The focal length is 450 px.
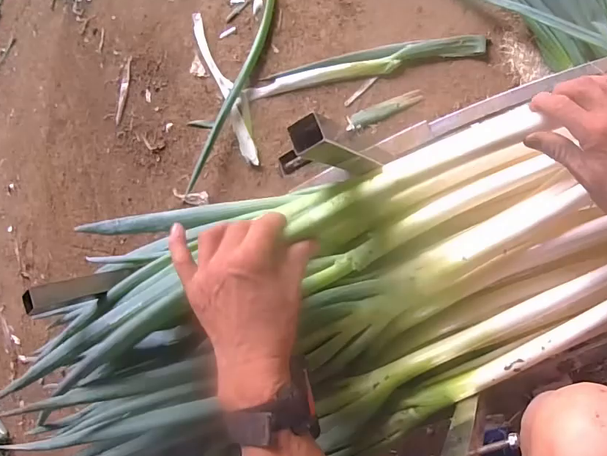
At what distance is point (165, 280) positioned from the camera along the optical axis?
47.0cm

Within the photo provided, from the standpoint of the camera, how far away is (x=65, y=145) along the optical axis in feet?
3.442

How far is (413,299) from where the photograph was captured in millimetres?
406

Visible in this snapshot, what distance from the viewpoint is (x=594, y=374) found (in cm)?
57.2

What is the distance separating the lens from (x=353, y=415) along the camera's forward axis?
16.43 inches

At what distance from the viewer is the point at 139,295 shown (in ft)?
1.528

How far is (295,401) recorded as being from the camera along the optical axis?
29.5 centimetres

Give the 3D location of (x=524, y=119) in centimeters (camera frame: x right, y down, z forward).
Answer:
(21.6, -12.0, 41.3)

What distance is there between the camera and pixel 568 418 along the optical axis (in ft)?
0.796

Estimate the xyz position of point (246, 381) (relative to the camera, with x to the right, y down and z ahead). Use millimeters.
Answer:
(-43, 103, 299)

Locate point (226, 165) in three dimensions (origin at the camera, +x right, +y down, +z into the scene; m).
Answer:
(-0.151, -0.122, 0.864)

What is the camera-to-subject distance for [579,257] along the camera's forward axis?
1.330 ft
